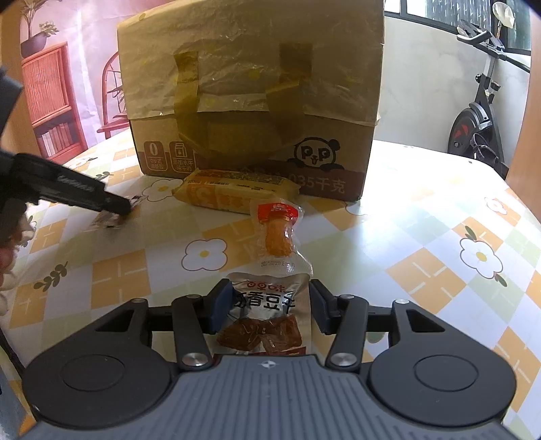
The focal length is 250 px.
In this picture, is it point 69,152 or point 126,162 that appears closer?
point 126,162

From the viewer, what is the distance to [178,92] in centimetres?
22.9

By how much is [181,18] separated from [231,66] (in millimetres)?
81

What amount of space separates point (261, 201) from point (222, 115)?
0.095 metres

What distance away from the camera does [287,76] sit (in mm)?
195

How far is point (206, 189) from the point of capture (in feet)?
0.773

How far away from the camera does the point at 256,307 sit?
0.127m

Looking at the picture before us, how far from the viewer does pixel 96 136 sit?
0.843 metres

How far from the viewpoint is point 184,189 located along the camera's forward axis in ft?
0.795

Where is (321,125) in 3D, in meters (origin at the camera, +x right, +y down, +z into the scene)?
(0.049, -0.091, 0.215)

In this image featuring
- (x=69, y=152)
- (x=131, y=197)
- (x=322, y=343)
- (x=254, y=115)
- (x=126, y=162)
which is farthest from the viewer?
(x=69, y=152)

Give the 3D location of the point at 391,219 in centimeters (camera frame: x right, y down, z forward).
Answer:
(12.3, -0.6, 22.9)

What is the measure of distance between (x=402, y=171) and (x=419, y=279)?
20.5 centimetres

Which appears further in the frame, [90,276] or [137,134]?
[137,134]

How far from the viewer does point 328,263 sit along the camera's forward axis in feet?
0.623

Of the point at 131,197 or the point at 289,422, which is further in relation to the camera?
the point at 131,197

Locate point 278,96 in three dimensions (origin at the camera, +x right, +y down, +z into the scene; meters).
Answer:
(0.009, -0.107, 0.191)

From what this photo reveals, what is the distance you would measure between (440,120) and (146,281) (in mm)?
1751

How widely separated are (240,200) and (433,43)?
5.425ft

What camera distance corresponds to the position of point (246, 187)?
0.228 metres

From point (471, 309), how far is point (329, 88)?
0.706 feet

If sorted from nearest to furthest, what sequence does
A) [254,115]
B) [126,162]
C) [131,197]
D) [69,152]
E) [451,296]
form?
[451,296], [254,115], [131,197], [126,162], [69,152]

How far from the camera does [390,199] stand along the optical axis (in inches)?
10.14
